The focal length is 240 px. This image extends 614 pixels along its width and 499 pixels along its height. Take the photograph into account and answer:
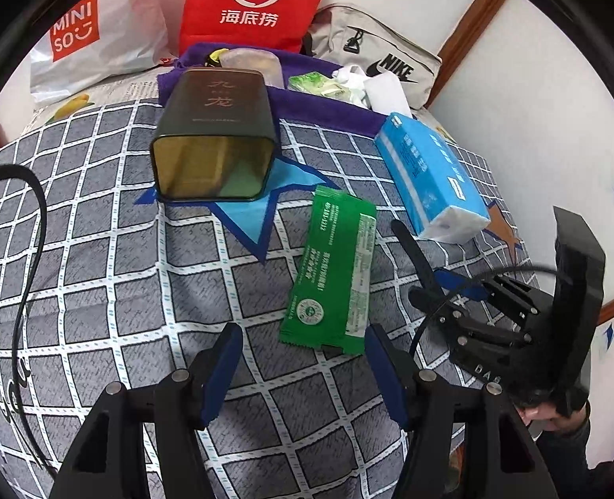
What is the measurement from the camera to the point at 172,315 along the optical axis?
11.2 cm

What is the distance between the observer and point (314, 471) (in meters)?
0.097

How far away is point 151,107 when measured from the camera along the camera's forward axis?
0.186 m

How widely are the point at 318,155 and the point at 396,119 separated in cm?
11.5

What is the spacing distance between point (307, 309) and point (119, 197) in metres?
0.164

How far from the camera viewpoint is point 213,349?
0.281 feet

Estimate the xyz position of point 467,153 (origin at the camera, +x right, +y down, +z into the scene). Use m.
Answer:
(0.358, -0.221, 0.427)

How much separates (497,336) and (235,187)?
8.29 inches

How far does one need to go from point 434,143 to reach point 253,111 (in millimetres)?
208

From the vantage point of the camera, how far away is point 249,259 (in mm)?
155

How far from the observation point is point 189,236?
0.492ft

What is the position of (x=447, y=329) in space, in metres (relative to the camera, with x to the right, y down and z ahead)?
(0.101, 0.056, 0.146)

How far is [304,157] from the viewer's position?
8.87 inches

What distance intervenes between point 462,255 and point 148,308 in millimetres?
305

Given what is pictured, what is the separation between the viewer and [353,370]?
0.142m

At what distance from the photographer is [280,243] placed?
16.7cm

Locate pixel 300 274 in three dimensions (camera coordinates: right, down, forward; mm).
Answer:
(-5, 17, 159)

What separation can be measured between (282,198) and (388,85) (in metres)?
0.262

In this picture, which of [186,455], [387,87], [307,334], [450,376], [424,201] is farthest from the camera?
[387,87]

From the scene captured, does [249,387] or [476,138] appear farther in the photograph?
[476,138]

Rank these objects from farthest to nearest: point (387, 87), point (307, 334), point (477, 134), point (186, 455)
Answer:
1. point (477, 134)
2. point (387, 87)
3. point (307, 334)
4. point (186, 455)

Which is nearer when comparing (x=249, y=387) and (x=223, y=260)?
(x=249, y=387)

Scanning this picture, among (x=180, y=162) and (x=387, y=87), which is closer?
(x=180, y=162)
